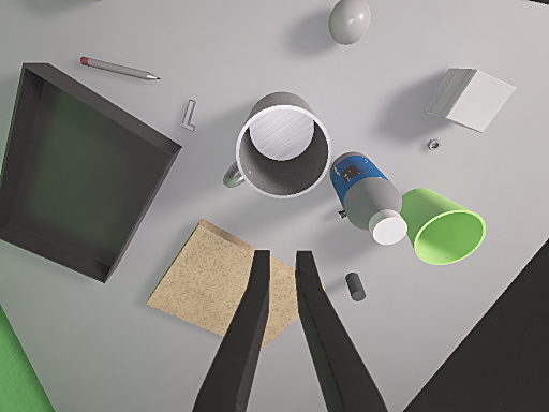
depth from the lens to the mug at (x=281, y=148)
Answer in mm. 337
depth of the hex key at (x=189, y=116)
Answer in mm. 315
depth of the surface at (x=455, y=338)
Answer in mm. 533
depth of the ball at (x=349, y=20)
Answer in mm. 241
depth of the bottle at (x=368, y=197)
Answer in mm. 251
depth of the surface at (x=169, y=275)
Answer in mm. 425
